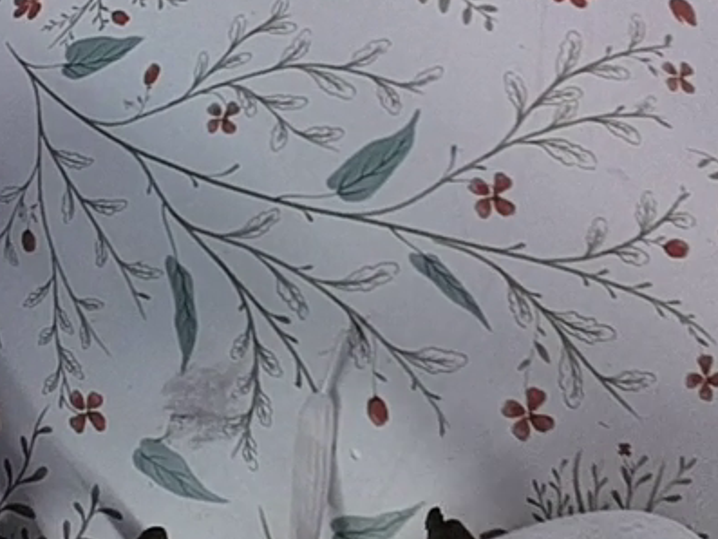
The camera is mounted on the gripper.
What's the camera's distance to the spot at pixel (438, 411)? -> The camera is 0.17 m from the spot at pixel (438, 411).
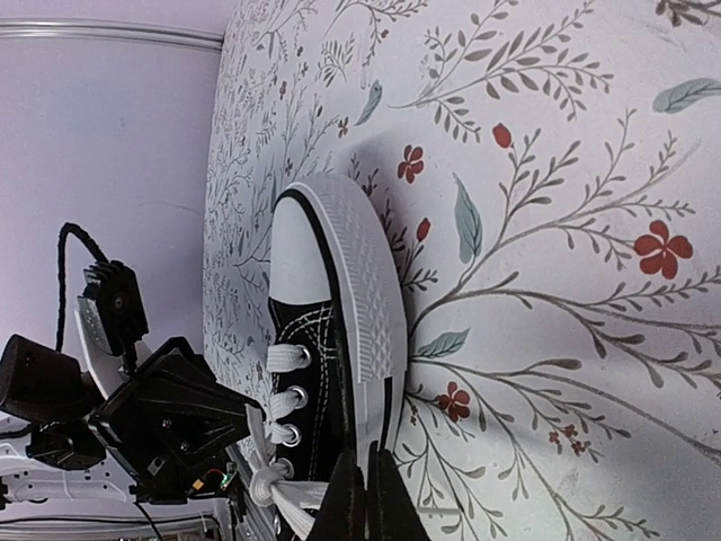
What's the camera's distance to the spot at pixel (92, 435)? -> The camera is 0.26 m from the spot at pixel (92, 435).
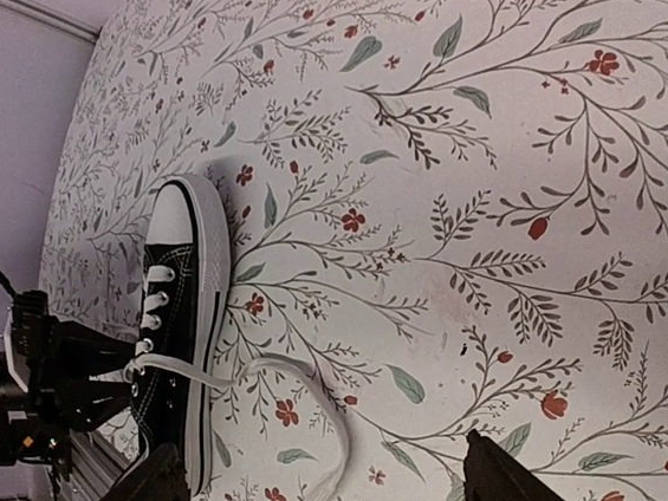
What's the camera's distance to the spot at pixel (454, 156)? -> The camera is 0.20 m from the spot at pixel (454, 156).
